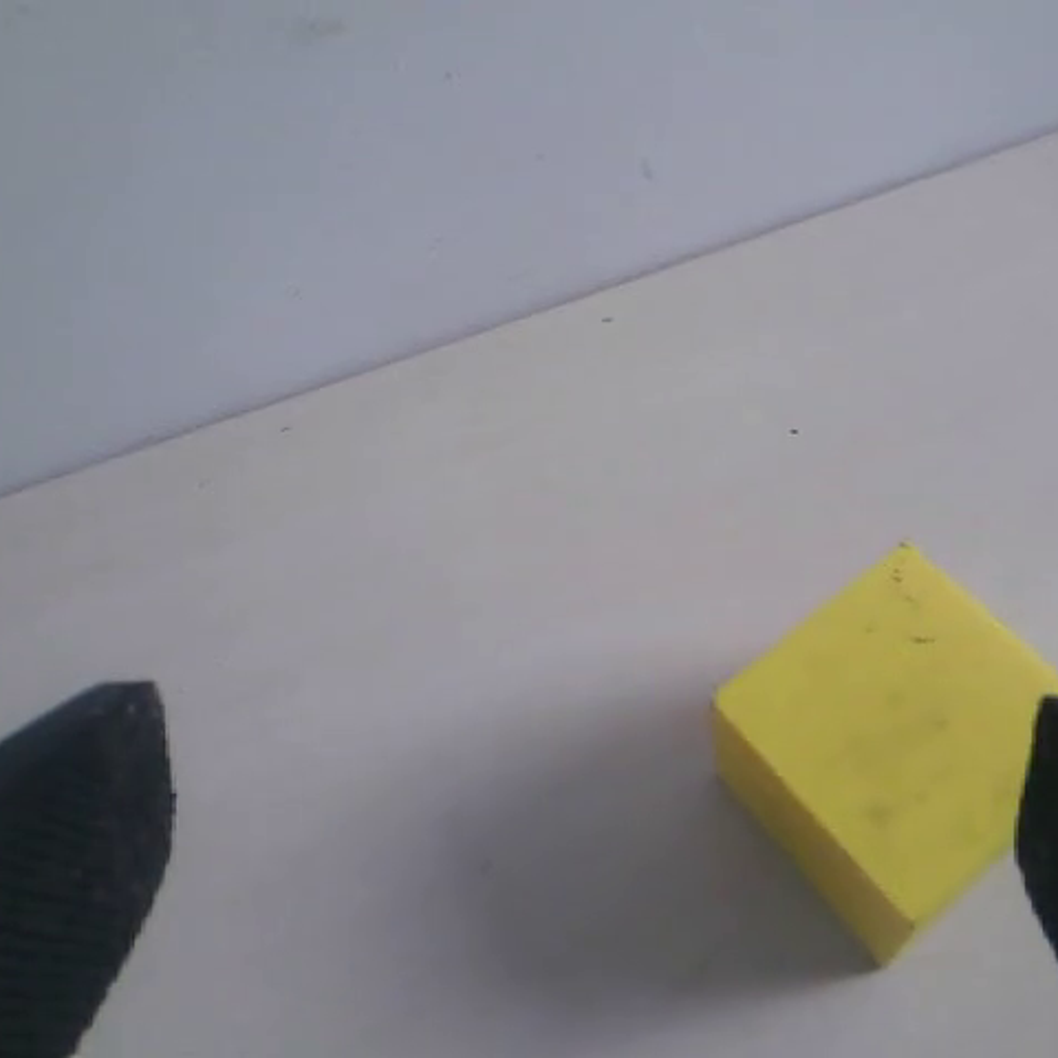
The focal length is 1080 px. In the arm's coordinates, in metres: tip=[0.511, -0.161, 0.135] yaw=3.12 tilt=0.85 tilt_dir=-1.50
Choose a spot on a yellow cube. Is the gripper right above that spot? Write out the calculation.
Yellow cube: pixel (873, 739)
Going straight down, the gripper lands at: (677, 927)
Gap right in the image ≈ 0.043 m
Gap up in the image ≈ 0.029 m
Image right, in the arm's axes = (cos(yaw), sin(yaw)) = (cos(3.12), sin(3.12)) = (-1.000, 0.022)
Image up, in the arm's axes = (-sin(yaw), cos(yaw)) = (-0.022, -1.000)
Move = gap right * image right + gap up * image up = 0.043 * (-1.000, 0.022) + 0.029 * (-0.022, -1.000) = (-0.044, -0.028) m
Goal = tip + move = (0.511, -0.161) + (-0.044, -0.028) = (0.467, -0.189) m
Length of the move = sqrt((-0.044)^2 + (-0.028)^2) = 0.052 m
Lined up (within 0.02 m)? 0.052 >= 0.02, so no
